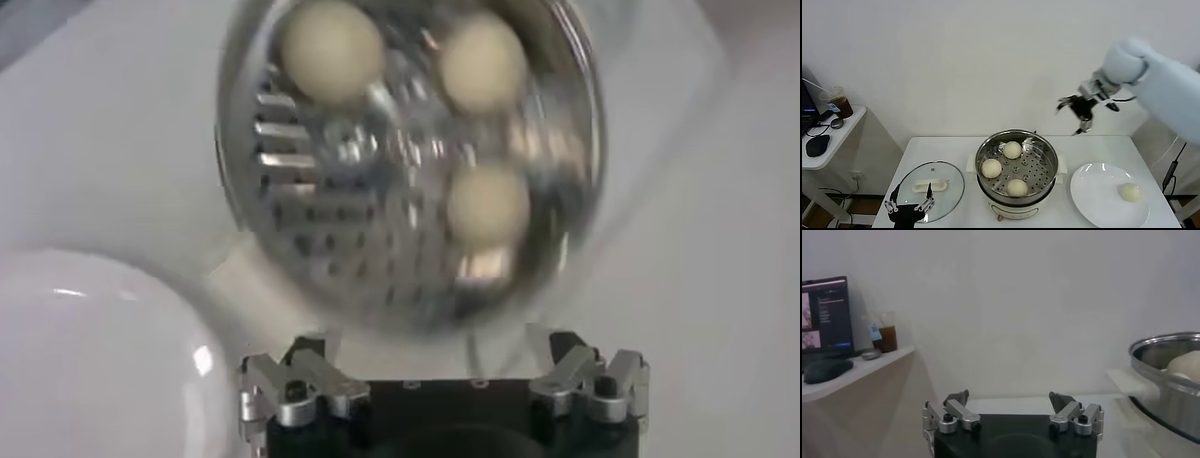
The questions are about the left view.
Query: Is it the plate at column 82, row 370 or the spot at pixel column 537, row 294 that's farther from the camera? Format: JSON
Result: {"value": "plate at column 82, row 370"}
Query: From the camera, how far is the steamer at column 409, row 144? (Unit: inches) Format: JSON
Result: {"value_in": 15.6}
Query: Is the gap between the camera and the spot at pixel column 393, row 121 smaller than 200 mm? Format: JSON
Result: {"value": false}
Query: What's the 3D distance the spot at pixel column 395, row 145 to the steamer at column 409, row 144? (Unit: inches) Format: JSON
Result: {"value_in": 0.5}
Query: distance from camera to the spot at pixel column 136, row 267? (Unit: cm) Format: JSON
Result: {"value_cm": 45.5}
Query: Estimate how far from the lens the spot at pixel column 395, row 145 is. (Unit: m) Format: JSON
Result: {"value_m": 0.391}
